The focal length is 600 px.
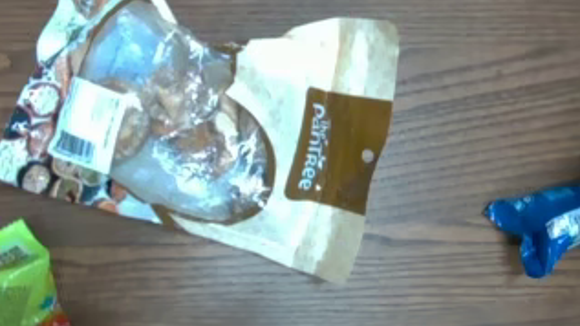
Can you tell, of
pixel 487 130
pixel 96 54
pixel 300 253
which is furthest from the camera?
pixel 487 130

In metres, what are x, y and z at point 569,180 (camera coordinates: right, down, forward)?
(0.198, 0.013, 0.419)

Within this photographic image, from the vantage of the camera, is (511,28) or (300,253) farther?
(511,28)

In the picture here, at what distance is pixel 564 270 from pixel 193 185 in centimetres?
26.3

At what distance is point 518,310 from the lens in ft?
1.313

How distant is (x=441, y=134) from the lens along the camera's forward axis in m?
0.411

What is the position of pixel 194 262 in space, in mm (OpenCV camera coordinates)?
(-60, 64, 374)

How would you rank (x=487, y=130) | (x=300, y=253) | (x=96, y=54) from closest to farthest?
(x=96, y=54) → (x=300, y=253) → (x=487, y=130)

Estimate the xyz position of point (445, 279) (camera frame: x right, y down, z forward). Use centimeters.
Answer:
(10.5, 7.9, 39.6)

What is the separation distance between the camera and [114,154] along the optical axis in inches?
13.78

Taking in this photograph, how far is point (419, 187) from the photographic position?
1.322 ft

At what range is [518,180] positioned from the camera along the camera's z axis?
0.414 meters

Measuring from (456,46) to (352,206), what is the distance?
13.8 centimetres

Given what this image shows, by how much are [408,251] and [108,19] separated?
235mm

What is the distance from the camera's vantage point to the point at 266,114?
360mm

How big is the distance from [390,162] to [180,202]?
0.468ft

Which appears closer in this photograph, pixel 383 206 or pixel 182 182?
pixel 182 182

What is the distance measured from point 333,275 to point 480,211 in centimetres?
11.2

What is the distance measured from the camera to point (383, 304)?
1.270ft

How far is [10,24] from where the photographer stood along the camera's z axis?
1.249ft

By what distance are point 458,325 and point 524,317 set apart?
0.159 feet

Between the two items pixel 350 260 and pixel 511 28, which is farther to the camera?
pixel 511 28

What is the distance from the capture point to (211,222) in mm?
374
